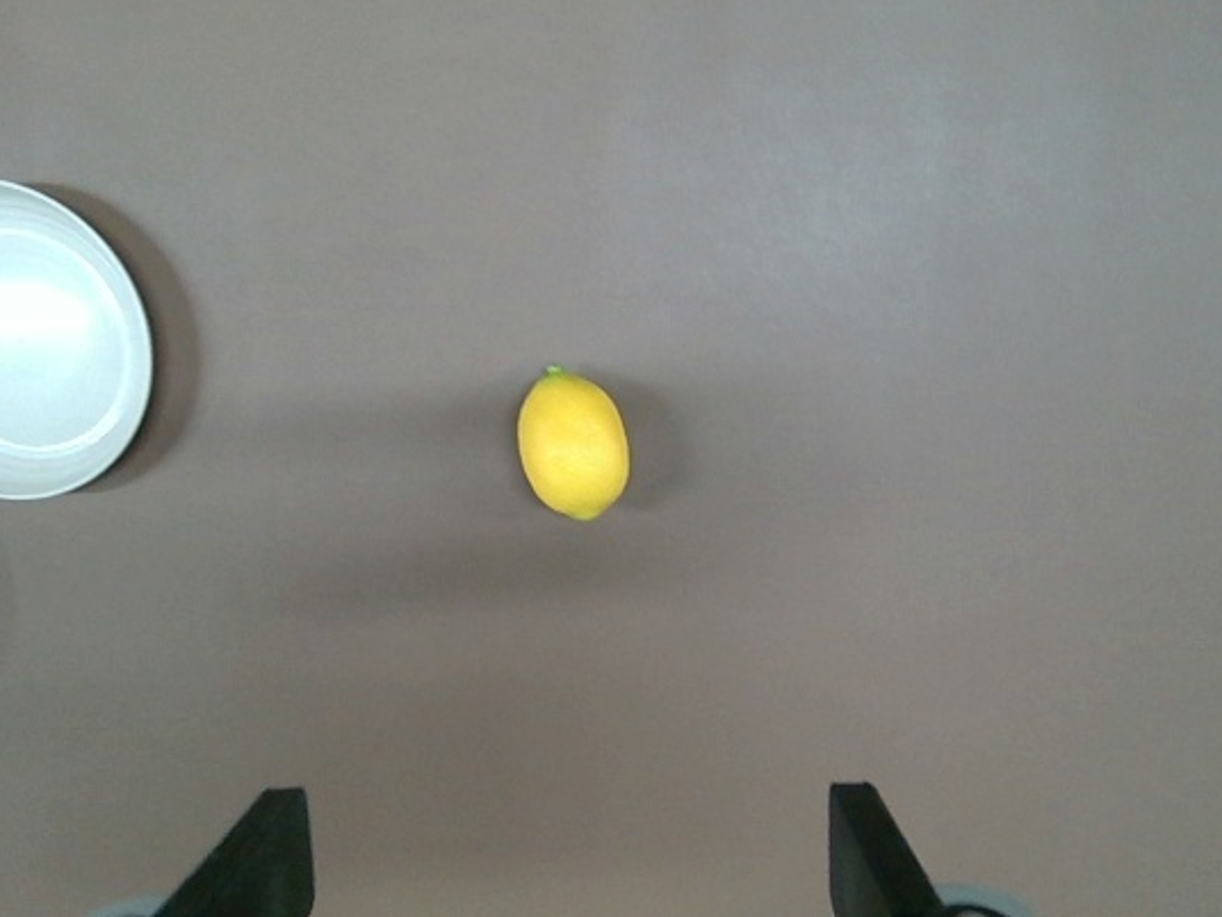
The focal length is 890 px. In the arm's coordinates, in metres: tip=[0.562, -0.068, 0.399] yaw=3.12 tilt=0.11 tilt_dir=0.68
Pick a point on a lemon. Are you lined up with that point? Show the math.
Lemon: at (571, 443)
Where the gripper would land: (661, 450)
Error right in the image ~ -0.048 m
Error up in the image ~ 0.013 m
Image right, in the arm's axes = (cos(yaw), sin(yaw)) = (cos(3.12), sin(3.12)) = (-1.000, 0.022)
Image up, in the arm's axes = (-sin(yaw), cos(yaw)) = (-0.022, -1.000)
Move = error right * image right + error up * image up = -0.048 * (-1.000, 0.022) + 0.013 * (-0.022, -1.000) = (0.048, -0.014) m
Goal = tip + move = (0.562, -0.068) + (0.048, -0.014) = (0.610, -0.082) m
Distance to move = sqrt(0.048**2 + (-0.014)**2) = 0.050 m
Lined up (within 0.02 m)? 0.050 >= 0.02, so no
